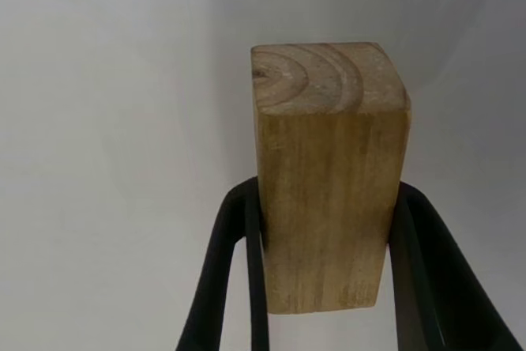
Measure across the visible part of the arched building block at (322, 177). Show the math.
True span ≈ 2.9 cm
Edge pixels: (258, 181), (401, 173)
Span in the image = √((401 - 258)² + (181 - 173)²) = 143 px
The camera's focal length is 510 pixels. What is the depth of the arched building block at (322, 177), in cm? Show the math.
Distance from the camera = focal length · true span / span in the image = 510 · 2.9 / 143 = 10.3 cm
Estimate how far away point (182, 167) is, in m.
0.151
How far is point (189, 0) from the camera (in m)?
0.123
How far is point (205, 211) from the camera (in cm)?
16.0
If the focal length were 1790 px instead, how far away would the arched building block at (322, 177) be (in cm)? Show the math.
Distance from the camera = focal length · true span / span in the image = 1790 · 2.9 / 143 = 36.3 cm
